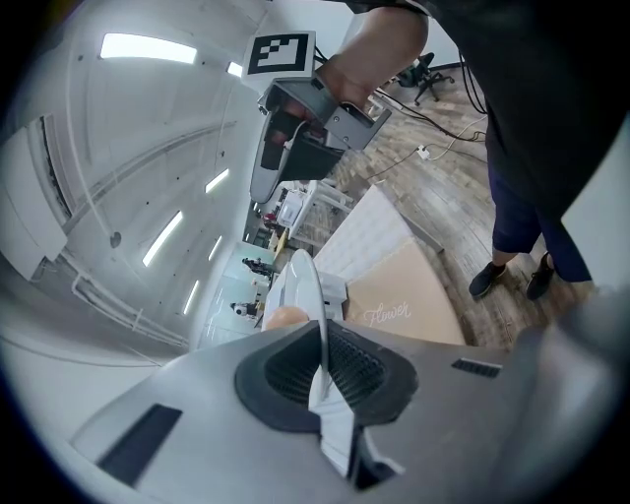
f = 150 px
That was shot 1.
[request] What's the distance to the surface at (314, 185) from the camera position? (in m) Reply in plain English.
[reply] The camera is 1.73 meters from the surface at (314, 185).
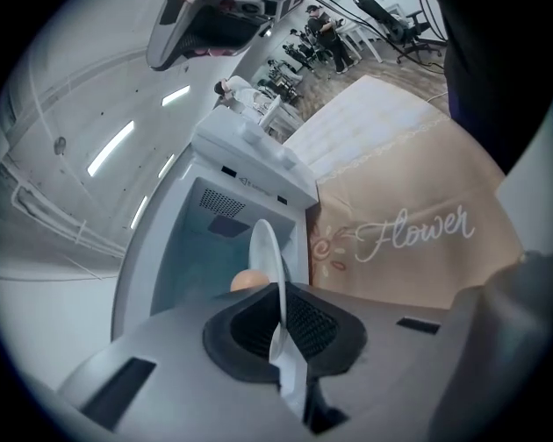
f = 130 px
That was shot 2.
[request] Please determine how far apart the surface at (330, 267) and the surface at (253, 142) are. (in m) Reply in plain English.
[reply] Just about 0.22 meters.
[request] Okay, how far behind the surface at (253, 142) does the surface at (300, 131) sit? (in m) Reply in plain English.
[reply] I'd say 0.27 meters.
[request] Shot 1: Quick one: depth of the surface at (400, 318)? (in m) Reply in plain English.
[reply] Depth: 0.32 meters.
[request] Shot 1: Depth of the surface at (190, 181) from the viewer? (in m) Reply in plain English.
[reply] It's about 2.93 meters away.
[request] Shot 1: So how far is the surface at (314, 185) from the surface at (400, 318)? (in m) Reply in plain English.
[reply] Estimated: 1.72 meters.
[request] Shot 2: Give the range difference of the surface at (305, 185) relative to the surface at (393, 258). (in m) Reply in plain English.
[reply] Roughly 0.10 meters farther from the camera.
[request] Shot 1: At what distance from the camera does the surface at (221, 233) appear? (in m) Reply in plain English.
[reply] Around 5.21 meters.
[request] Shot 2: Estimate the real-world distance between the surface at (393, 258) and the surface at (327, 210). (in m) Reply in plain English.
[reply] Somewhere around 0.14 meters.
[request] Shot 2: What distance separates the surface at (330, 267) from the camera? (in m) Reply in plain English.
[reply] Its depth is about 0.19 meters.
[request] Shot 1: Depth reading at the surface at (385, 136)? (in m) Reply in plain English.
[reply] The camera is 1.91 meters from the surface at (385, 136).
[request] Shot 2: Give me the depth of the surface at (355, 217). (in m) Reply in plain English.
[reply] The depth is 0.19 meters.
